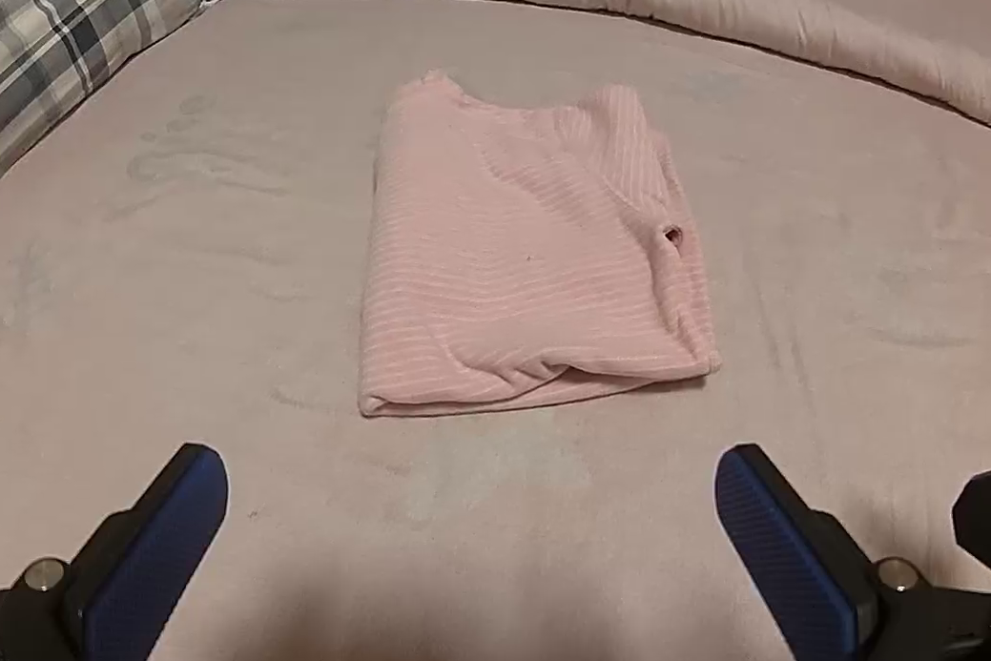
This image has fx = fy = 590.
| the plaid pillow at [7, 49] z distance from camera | 0.39 m |
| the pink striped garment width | 0.17 m |
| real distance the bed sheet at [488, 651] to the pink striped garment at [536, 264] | 0.19 m |
